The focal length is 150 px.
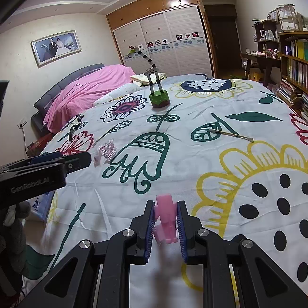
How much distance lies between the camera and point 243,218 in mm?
110

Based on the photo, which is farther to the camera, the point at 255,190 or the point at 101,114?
the point at 101,114

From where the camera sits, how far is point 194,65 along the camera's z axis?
2.972m

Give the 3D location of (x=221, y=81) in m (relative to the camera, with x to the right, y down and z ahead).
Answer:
(0.202, -0.231, 0.379)

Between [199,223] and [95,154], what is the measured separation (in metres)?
0.238

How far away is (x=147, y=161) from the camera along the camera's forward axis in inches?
8.15

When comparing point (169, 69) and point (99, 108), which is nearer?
point (99, 108)

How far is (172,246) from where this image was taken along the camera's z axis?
114 mm

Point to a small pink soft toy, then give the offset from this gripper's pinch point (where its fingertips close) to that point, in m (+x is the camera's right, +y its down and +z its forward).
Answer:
(165,219), offset (-0.004, 0.003, -0.018)

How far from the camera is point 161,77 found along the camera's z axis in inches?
88.85

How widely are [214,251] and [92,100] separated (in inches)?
68.55

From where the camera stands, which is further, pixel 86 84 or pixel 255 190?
pixel 86 84

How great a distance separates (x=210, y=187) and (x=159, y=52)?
3.885m

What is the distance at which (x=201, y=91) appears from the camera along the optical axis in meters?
0.352

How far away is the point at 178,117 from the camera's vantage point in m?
0.276

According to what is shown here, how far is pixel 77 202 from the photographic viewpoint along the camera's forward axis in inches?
7.45

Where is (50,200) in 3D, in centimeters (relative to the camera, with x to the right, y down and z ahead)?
(-18.9, 7.7, 20.7)

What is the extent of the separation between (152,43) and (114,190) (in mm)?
3937
